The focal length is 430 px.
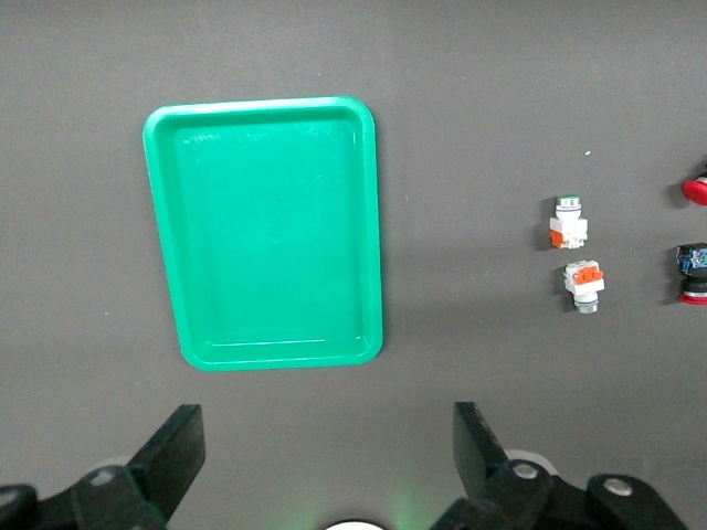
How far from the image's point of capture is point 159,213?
50.5 centimetres

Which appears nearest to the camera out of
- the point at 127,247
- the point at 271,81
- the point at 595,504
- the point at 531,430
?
the point at 595,504

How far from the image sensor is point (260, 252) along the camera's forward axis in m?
0.55

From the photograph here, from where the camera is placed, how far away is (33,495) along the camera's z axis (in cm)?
10.3

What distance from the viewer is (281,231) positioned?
1.771ft

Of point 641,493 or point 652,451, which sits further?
point 652,451

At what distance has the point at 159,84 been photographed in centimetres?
49.2

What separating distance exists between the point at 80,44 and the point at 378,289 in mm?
443

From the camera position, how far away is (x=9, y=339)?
57.7 cm

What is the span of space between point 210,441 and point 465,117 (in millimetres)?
567

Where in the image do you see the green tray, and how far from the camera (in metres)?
[264,233], 0.540 metres

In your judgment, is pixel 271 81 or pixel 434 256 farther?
pixel 434 256

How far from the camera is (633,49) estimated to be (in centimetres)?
48.8

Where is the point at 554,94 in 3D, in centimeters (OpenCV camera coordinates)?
(23.2, -20.7, 50.1)

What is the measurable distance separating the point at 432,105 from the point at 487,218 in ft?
0.51

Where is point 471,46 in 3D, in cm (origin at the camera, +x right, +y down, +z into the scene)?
(13.1, -25.5, 48.6)

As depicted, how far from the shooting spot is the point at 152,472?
11.5 cm

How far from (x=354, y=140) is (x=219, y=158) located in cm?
16.4
